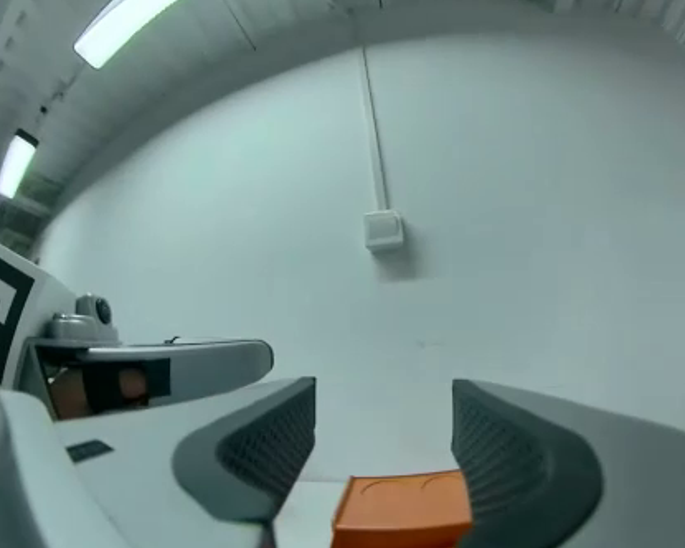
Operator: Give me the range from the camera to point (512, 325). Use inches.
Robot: Roughly 17.6 in
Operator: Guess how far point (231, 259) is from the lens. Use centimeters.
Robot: Roughly 73.1 cm
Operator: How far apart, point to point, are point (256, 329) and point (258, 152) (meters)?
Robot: Roughly 0.582 m
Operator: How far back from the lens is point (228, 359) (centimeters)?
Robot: Roughly 14.3 cm
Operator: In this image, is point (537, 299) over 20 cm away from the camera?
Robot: Yep
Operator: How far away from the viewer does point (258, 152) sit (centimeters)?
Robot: Roughly 79.6 cm
